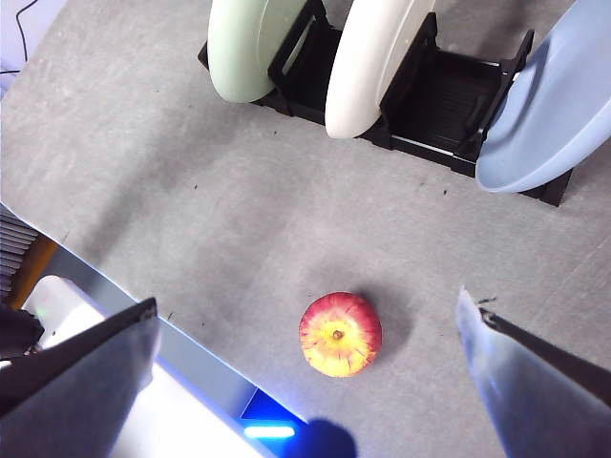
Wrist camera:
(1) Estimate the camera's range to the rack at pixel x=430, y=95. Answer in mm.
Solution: The rack at pixel x=430, y=95 sits 456 mm from the camera.
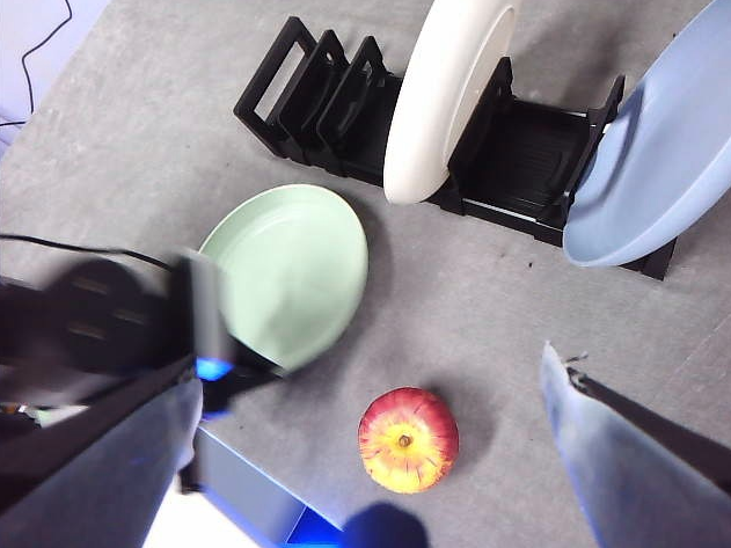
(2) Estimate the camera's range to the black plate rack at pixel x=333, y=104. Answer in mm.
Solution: The black plate rack at pixel x=333, y=104 sits 472 mm from the camera.
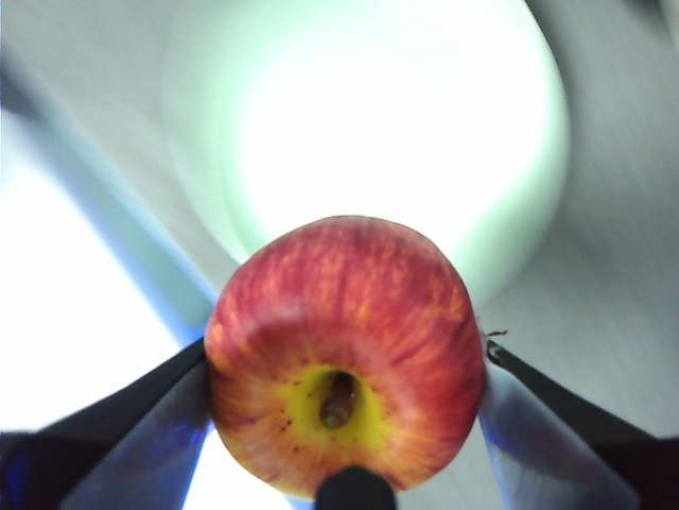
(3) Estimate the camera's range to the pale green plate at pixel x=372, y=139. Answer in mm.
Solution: The pale green plate at pixel x=372, y=139 sits 271 mm from the camera.
